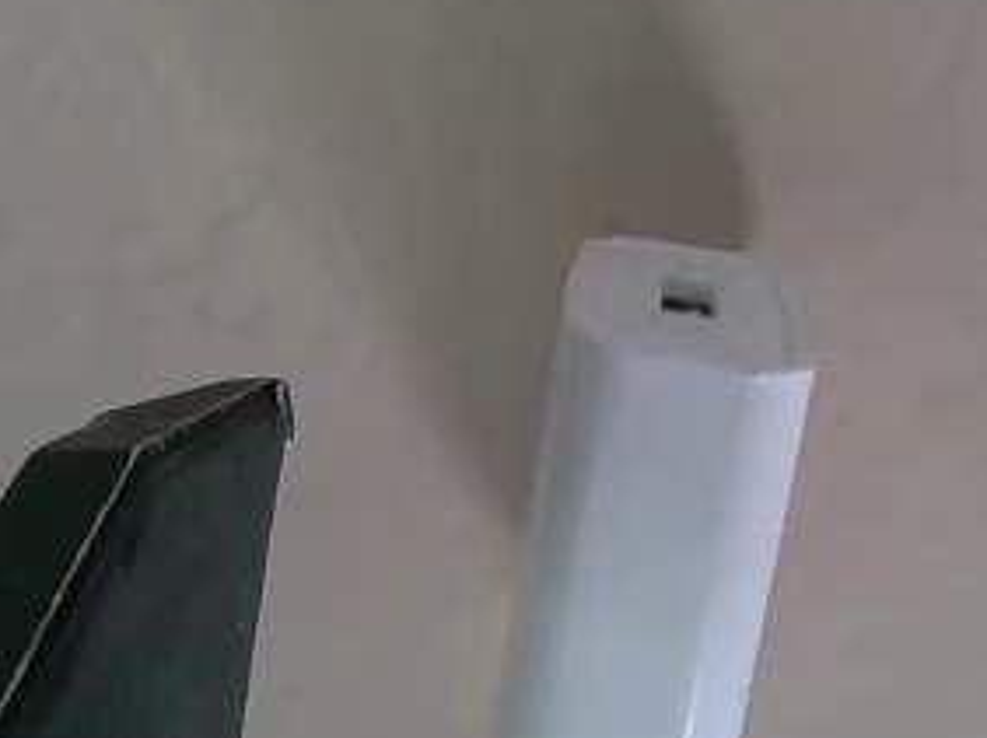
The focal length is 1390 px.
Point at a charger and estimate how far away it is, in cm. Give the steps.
Position in the image: (656, 522)
Edge pixels: (525, 536), (770, 573)
Apparent size = √((770 − 525)² + (573 − 536)²) = 248 px
Actual size ≈ 2.3 cm
Distance = focal length × actual size ÷ apparent size = 1390 × 2.3 ÷ 248 = 12.9 cm
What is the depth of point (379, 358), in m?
0.16
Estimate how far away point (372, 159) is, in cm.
15.1
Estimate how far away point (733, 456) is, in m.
0.12
